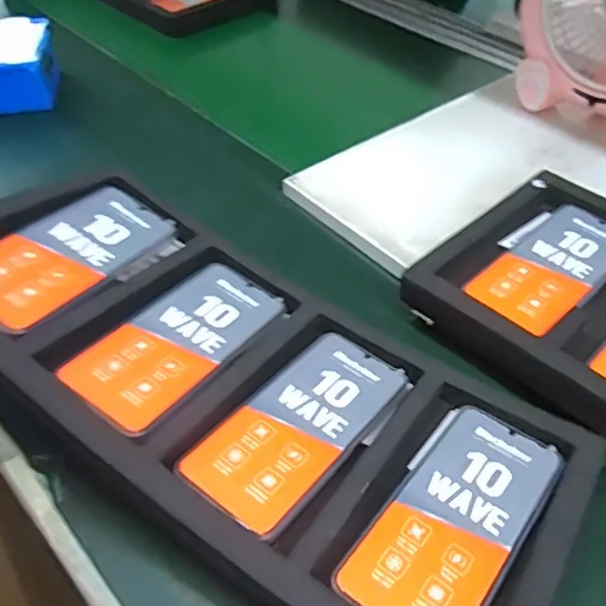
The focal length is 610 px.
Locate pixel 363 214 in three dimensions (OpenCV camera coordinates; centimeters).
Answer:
(6.0, -8.6, 60.1)

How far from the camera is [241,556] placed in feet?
1.125

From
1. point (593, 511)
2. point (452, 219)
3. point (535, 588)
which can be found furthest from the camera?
point (452, 219)

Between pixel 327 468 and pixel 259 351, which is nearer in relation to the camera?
pixel 327 468

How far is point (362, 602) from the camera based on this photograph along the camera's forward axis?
334 millimetres

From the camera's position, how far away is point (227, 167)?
2.315ft

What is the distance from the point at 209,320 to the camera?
1.582 feet

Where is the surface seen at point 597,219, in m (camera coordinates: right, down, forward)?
(0.276, -0.078, 0.560)

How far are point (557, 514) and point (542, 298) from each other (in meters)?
0.185

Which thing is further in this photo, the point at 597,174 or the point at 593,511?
the point at 597,174

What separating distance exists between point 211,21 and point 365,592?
3.139 feet

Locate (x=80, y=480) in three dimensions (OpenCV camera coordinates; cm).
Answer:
(-15.9, 12.7, 44.3)

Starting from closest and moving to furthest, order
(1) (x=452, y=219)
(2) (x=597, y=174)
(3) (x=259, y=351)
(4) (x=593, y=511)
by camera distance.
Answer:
1. (4) (x=593, y=511)
2. (3) (x=259, y=351)
3. (1) (x=452, y=219)
4. (2) (x=597, y=174)

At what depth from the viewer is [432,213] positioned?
1.979 feet

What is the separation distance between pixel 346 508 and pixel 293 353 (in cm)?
13.7

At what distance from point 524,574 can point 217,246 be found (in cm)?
35.0

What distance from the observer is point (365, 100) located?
4.037ft

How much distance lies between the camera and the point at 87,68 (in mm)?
849

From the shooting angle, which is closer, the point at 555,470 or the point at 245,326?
the point at 555,470

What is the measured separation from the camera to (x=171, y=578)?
0.394 m

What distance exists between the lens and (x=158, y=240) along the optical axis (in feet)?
1.754

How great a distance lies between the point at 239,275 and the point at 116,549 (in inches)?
9.06

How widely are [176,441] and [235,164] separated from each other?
393 mm
